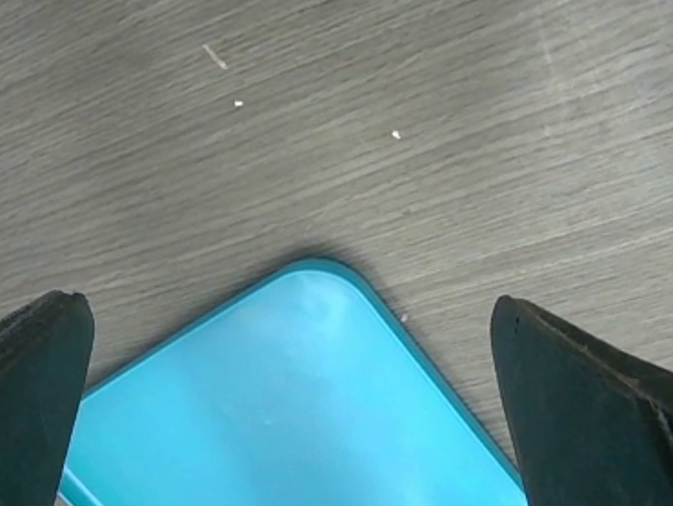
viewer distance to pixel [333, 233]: 26.3 cm
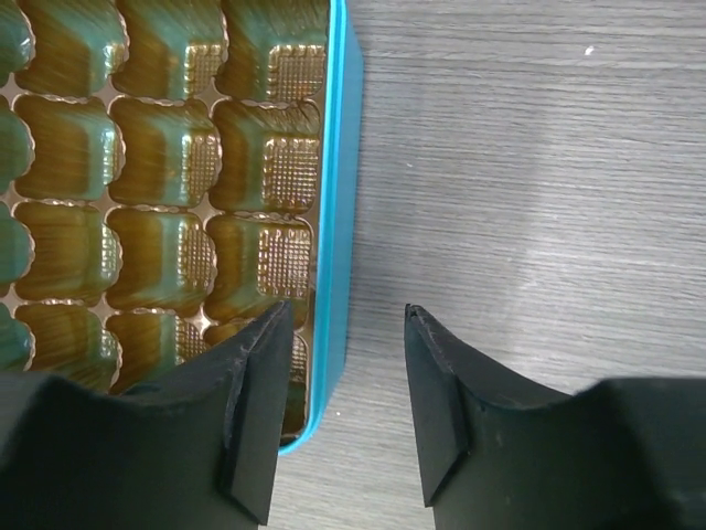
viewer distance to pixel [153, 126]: 18.6 cm
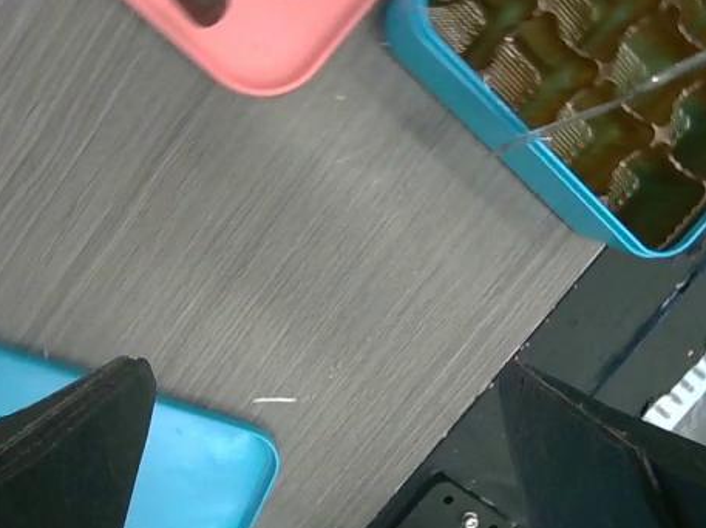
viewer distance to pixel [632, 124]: 30.3 cm
